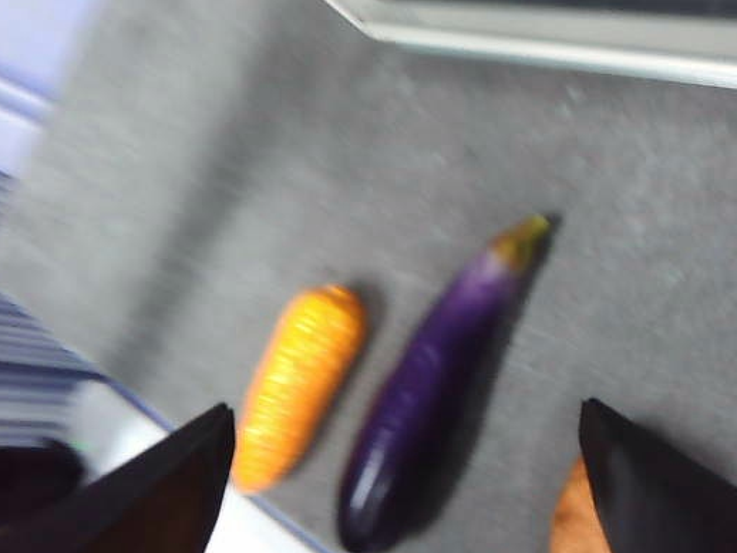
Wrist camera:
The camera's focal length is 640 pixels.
Distance from the spot at pixel (x=17, y=548) to the eggplant at (x=431, y=371) in cm? Return JSON.
Answer:
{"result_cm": 25.8}
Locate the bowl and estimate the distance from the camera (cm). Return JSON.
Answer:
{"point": null, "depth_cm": null}
